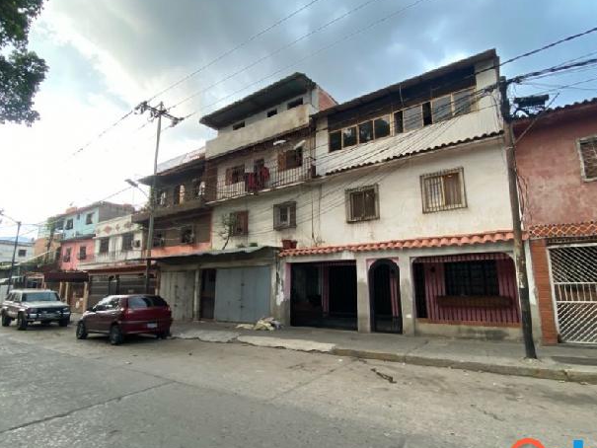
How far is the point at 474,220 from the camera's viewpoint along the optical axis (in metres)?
11.6

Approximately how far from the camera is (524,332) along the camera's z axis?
25.6ft

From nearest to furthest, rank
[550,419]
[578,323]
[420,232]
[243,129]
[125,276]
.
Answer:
1. [550,419]
2. [578,323]
3. [420,232]
4. [243,129]
5. [125,276]

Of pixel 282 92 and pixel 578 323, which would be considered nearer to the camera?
pixel 578 323

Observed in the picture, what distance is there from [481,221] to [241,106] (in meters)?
15.0

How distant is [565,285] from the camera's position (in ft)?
30.9

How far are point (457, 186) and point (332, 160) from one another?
231 inches

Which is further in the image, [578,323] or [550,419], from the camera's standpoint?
[578,323]

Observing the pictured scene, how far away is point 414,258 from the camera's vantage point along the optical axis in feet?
38.6

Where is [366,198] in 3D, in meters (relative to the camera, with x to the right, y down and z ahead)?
(3.01, -1.11, 14.51)

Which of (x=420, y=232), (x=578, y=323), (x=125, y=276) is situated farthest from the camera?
(x=125, y=276)

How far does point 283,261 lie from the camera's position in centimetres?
1540

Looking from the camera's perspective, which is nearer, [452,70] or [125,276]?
[452,70]

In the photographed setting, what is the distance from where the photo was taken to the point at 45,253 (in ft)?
116

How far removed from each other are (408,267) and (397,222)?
2218mm

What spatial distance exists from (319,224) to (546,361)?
10189 millimetres

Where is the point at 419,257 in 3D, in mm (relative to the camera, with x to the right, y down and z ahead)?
(4356, 1175, 11671)

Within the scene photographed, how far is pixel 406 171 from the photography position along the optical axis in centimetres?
1344

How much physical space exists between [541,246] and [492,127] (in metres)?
4.64

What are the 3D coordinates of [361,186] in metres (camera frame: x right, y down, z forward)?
(2.82, -1.68, 14.65)

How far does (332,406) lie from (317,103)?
15.9 meters

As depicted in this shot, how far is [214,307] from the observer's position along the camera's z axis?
714 inches

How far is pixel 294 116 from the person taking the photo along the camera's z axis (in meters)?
17.6
